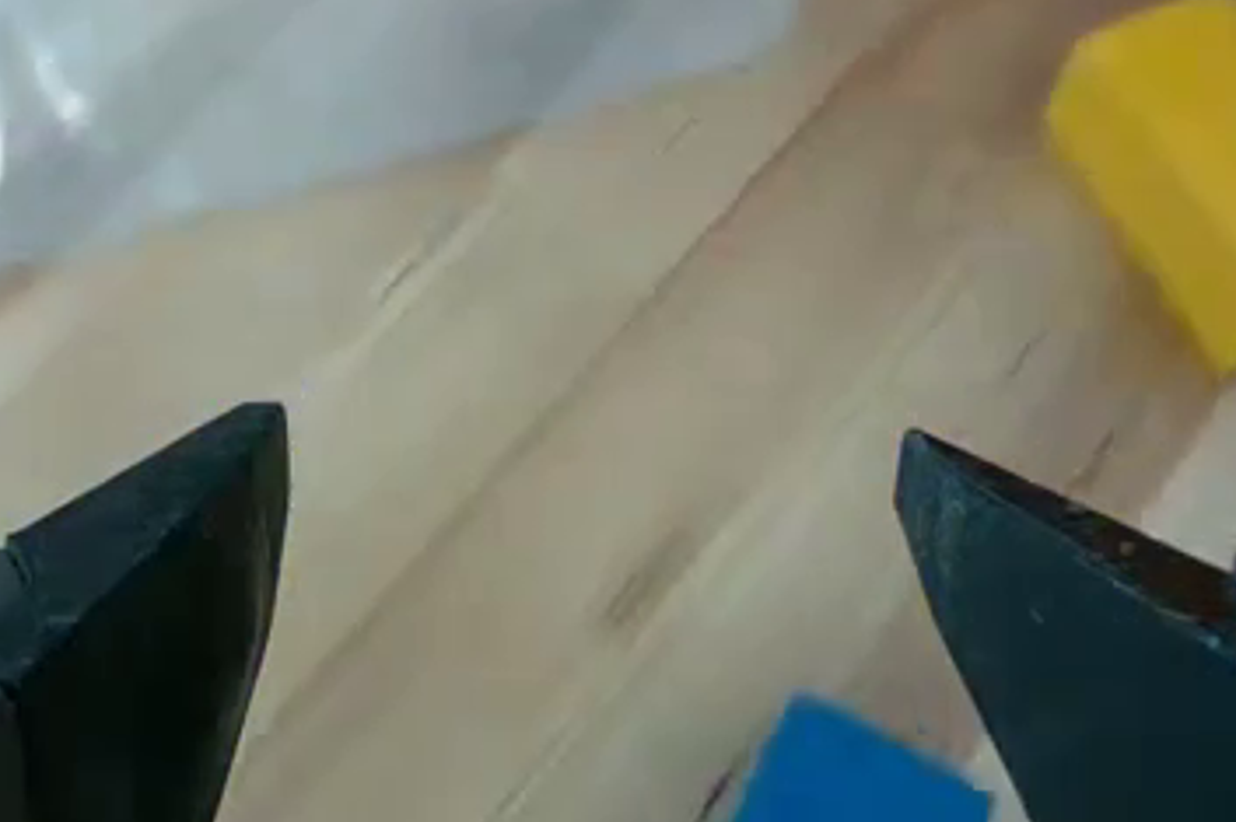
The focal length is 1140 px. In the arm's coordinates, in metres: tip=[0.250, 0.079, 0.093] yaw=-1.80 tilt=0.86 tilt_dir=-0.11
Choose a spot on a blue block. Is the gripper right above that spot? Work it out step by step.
Blue block: at (856, 806)
Spot straight below the gripper: (619, 648)
Gap right in the image ≈ 0.033 m
Gap up in the image ≈ -0.027 m
Image right, in the arm's axes = (cos(yaw), sin(yaw)) = (cos(-1.80), sin(-1.80)) = (-0.227, -0.974)
Image up, in the arm's axes = (-sin(yaw), cos(yaw)) = (0.974, -0.227)
Move = gap right * image right + gap up * image up = 0.033 * (-0.227, -0.974) + (-0.027) * (0.974, -0.227) = (-0.034, -0.026) m
Target = tip + move = (0.250, 0.079) + (-0.034, -0.026) = (0.216, 0.053) m
Distance to move = sqrt((-0.034)^2 + (-0.026)^2) = 0.043 m
Lined up (within 0.02 m)? 0.043 >= 0.02, so no
